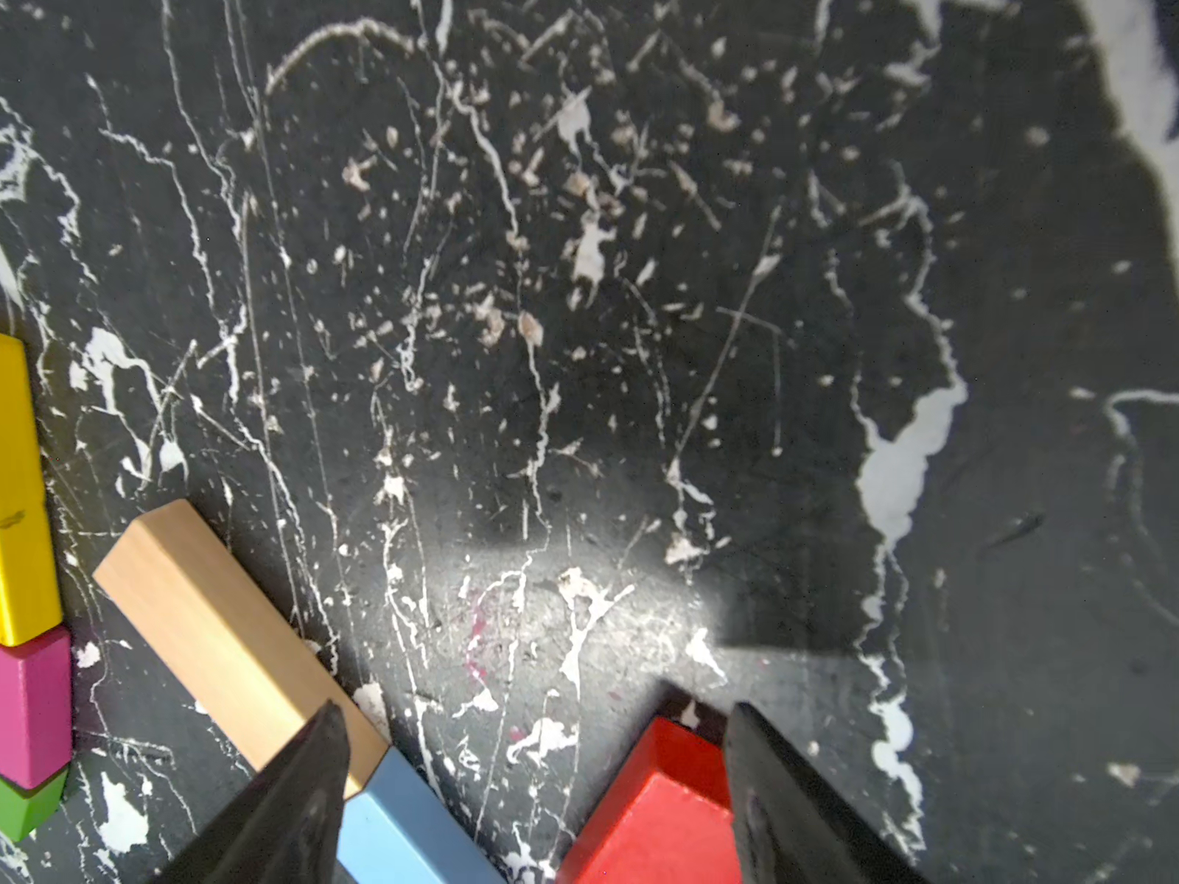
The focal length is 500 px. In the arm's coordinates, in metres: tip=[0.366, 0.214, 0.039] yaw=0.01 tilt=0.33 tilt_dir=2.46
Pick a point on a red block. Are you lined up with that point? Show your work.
Red block: at (656, 811)
Going straight down, the gripper lands at: (570, 643)
Gap right in the picture ≈ 0.023 m
Gap up in the picture ≈ -0.026 m
Picture right, in the arm's axes = (cos(yaw), sin(yaw)) = (cos(0.01), sin(0.01)) = (1.000, 0.010)
Picture up, in the arm's axes = (-sin(yaw), cos(yaw)) = (-0.010, 1.000)
Move = gap right × picture right + gap up × picture up = 0.023 × (1.000, 0.010) + (-0.026) × (-0.010, 1.000) = (0.023, -0.026) m
New position = tip + move = (0.366, 0.214) + (0.023, -0.026) = (0.389, 0.188) m
Length of the move = √(0.023² + (-0.026)²) = 0.035 m
Lined up (within 0.02 m)? 0.035 ≥ 0.02, so no
